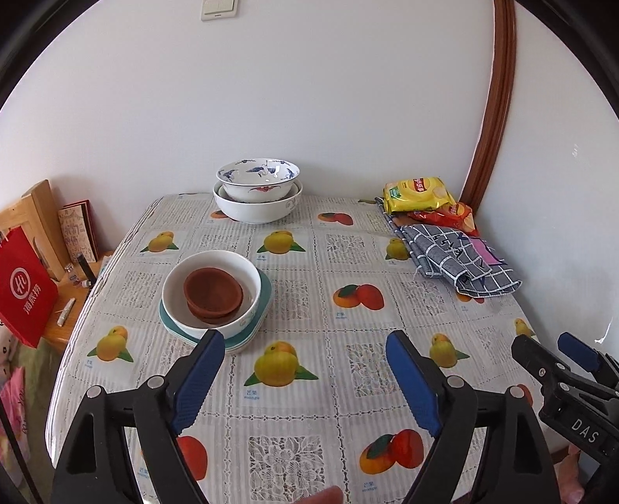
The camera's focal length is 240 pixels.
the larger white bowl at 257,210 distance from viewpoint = 0.44 m
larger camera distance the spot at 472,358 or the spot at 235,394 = The spot at 472,358
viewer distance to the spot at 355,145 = 0.59 m
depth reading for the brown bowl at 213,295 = 0.27 m
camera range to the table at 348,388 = 0.25 m
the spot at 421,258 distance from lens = 0.43 m
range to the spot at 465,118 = 0.54 m
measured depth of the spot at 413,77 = 0.47 m
